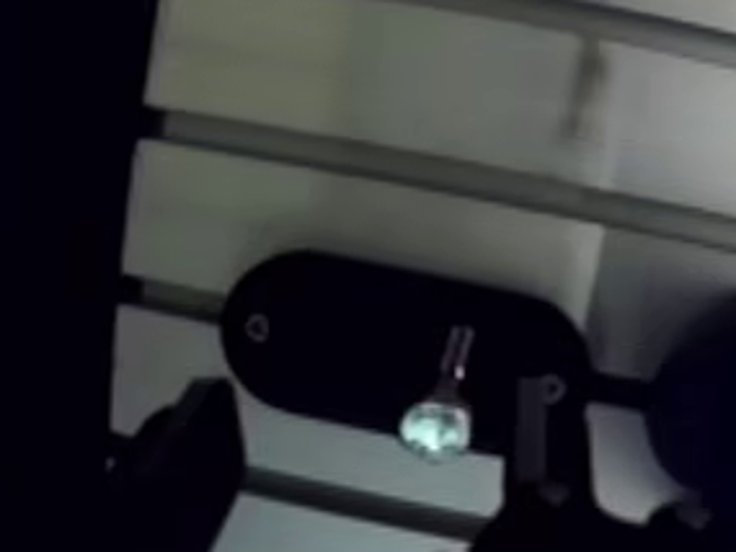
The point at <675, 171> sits 25.8 cm from the camera.
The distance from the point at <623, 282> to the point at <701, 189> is 3.3 cm.
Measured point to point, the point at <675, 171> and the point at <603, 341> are 5.1 cm apart.
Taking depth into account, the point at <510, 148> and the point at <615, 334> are 5.9 cm apart.
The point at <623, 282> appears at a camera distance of 26.6 cm.
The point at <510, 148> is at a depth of 26.6 cm.
